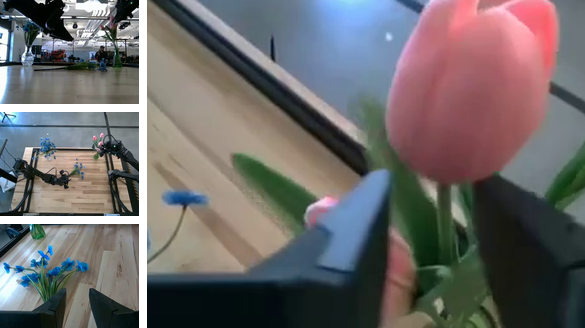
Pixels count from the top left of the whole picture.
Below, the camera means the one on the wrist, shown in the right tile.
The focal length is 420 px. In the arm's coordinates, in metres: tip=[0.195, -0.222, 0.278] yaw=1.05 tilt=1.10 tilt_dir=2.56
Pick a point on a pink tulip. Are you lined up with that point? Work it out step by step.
Pink tulip: at (473, 82)
Spot straight below the gripper: (438, 187)
Offset right in the image ≈ -0.002 m
Offset up in the image ≈ -0.001 m
Image right, in the arm's axes = (cos(yaw), sin(yaw)) = (cos(1.05), sin(1.05)) = (0.498, 0.867)
Image up, in the arm's axes = (-sin(yaw), cos(yaw)) = (-0.867, 0.498)
Move = offset right · image right + offset up · image up = -0.002 · (0.498, 0.867) + (-0.001) · (-0.867, 0.498) = (0.000, -0.002) m
Target = tip + move = (0.195, -0.222) + (0.000, -0.002) = (0.195, -0.224) m
Length of the move = √(0.000² + (-0.002)²) = 0.002 m
Lined up (within 0.02 m)? 0.002 < 0.02, so yes
